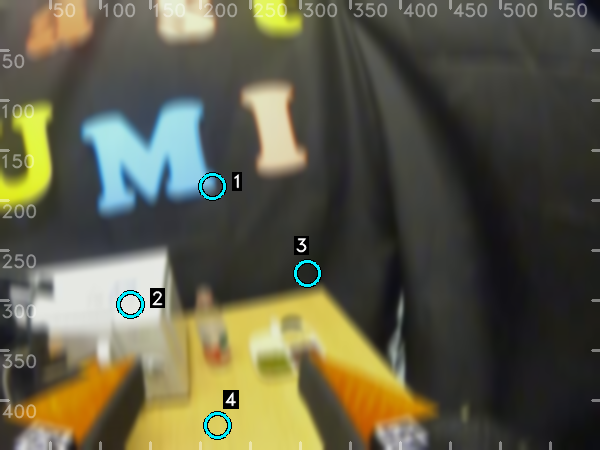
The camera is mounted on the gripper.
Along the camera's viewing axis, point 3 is 38.3 inches out.
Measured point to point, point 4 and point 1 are 26.1 inches apart.
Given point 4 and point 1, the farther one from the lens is point 1.
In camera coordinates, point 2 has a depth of 17.1 inches.
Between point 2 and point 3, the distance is 24.4 inches.
